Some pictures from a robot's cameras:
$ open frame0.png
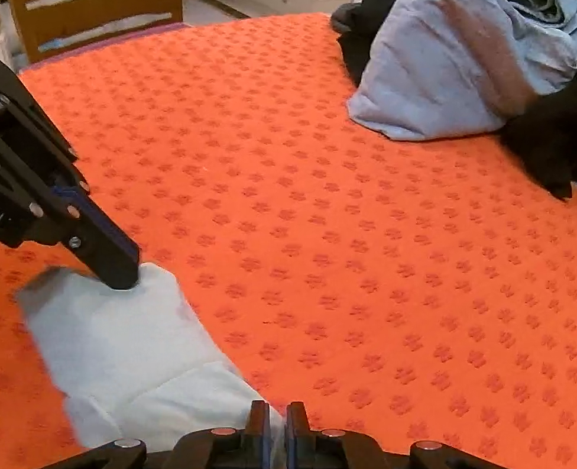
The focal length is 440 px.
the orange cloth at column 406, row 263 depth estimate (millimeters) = 284
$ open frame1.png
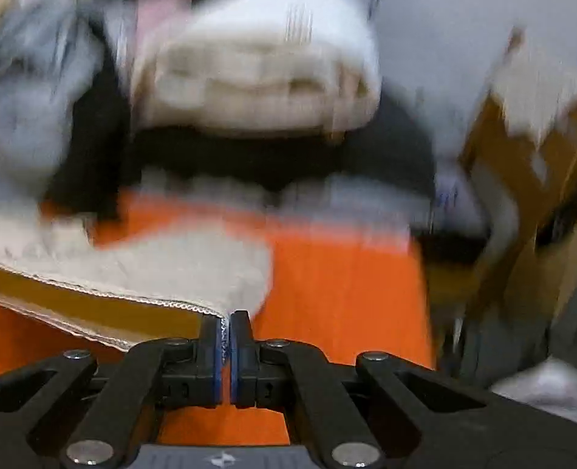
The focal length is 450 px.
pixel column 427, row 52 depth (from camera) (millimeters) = 1032
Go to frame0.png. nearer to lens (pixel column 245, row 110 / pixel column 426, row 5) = pixel column 426, row 5
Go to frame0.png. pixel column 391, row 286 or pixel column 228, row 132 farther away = pixel column 228, row 132
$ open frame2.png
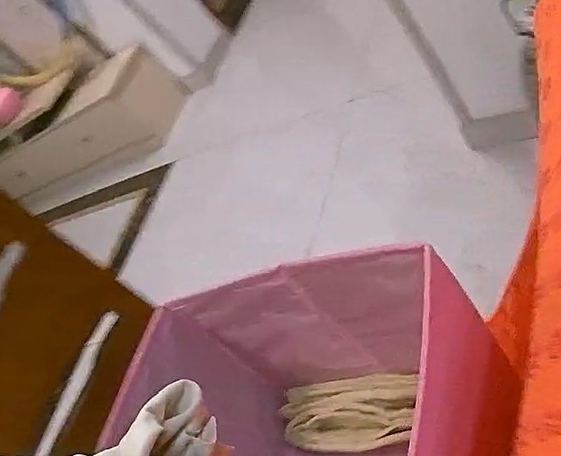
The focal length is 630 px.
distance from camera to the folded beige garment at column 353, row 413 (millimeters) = 583
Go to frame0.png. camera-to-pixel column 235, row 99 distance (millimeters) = 429
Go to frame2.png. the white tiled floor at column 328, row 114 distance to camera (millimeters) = 1933
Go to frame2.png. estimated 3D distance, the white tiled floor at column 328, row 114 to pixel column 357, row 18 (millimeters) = 521
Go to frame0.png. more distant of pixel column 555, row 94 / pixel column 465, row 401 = pixel column 555, row 94
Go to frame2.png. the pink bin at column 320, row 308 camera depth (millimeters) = 535
